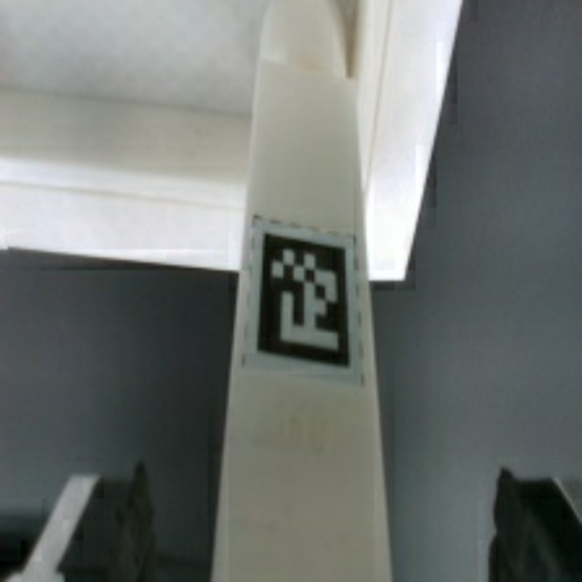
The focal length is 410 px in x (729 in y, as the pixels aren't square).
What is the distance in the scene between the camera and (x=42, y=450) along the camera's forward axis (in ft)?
1.030

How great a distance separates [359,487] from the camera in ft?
0.260

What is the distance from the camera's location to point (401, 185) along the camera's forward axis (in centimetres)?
15.5

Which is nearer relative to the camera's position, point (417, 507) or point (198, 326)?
point (198, 326)

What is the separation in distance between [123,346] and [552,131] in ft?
0.783

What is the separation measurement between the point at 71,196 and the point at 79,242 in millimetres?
15

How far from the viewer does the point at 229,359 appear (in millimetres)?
256

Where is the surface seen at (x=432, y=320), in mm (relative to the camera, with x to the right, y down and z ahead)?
(78, 11, 232)

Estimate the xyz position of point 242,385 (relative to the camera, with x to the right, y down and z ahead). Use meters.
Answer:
(-0.011, 0.011, 0.084)

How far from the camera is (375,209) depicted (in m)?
0.160

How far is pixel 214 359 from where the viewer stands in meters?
0.257

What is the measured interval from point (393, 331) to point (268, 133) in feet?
0.473

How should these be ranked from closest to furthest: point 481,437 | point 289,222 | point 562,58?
point 289,222 → point 562,58 → point 481,437

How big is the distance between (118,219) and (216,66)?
2.11 inches

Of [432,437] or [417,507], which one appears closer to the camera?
[432,437]

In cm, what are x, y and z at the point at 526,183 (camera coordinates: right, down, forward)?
(10.6, -2.7, 19.0)

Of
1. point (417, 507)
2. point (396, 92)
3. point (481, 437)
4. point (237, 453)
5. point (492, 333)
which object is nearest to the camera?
point (237, 453)

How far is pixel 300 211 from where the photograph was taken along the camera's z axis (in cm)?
10.5

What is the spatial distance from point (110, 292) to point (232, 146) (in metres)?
0.111

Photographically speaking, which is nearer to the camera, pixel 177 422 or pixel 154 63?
pixel 154 63

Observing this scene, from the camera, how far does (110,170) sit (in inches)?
6.24

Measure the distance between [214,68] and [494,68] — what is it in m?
0.113

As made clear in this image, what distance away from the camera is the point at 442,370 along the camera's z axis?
25.0cm
